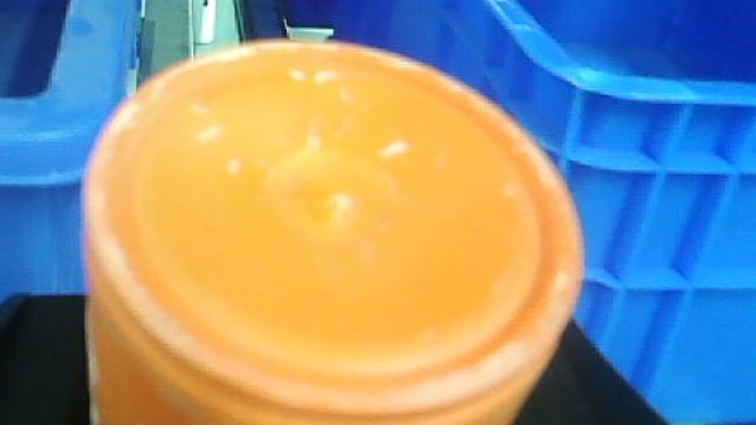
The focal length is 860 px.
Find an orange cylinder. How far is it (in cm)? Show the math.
Location: (328, 246)
Edge pixels: (87, 298), (575, 298)
Size in the image = 575 - 87 = 488 px
Physical size ≈ 4.4 cm
Depth = focal length * physical size / size in the image = 860 * 4.4 / 488 = 7.8 cm
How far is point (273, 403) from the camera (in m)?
0.07
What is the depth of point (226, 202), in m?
0.08
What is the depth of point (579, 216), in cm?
30.4
